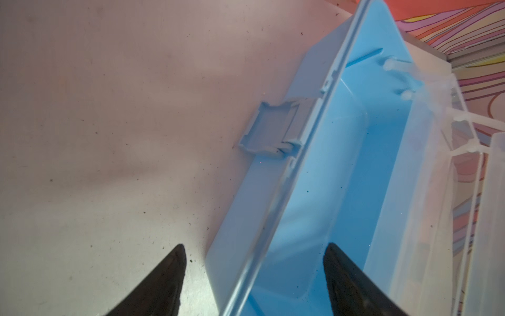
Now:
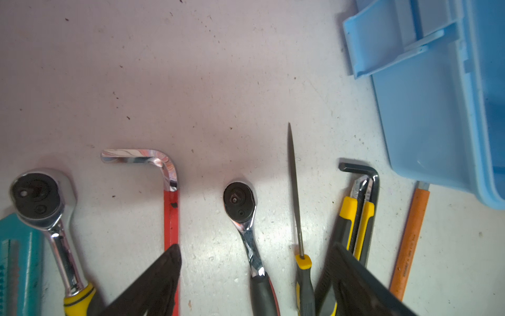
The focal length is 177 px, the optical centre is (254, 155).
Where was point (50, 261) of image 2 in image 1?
out of view
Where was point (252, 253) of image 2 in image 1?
out of view
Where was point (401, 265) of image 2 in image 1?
out of view
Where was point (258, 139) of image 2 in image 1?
out of view
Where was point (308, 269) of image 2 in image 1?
out of view
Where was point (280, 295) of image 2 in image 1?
out of view
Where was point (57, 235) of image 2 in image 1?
out of view
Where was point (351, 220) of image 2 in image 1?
out of view
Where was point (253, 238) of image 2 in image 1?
out of view
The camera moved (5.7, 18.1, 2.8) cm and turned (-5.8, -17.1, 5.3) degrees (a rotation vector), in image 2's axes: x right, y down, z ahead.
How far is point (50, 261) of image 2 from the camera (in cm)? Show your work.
Same point in image 1: out of view, so can't triangulate
Estimated depth ≈ 13.2 cm
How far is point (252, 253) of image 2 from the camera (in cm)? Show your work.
Same point in image 1: out of view, so can't triangulate
Estimated depth ≈ 15.1 cm
